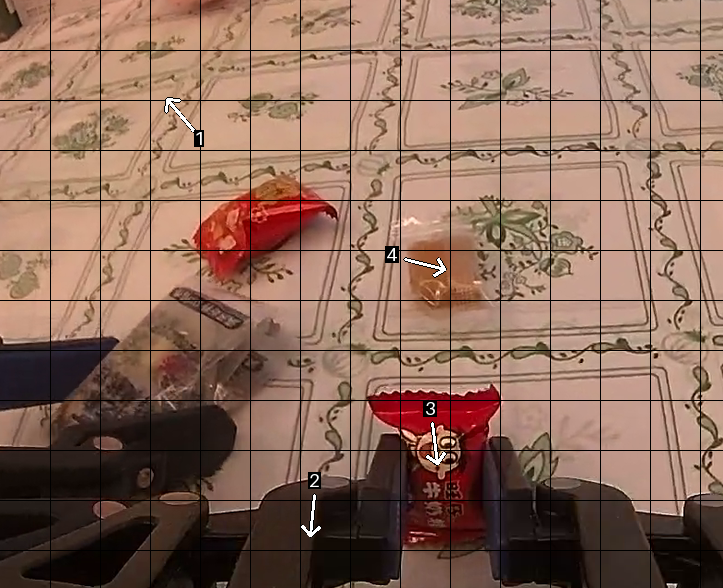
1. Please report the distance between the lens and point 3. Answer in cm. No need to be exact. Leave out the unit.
13
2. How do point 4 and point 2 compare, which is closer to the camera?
point 2
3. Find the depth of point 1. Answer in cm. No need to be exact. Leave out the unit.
33
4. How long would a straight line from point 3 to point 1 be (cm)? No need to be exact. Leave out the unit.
26
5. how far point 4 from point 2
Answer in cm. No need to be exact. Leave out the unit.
14
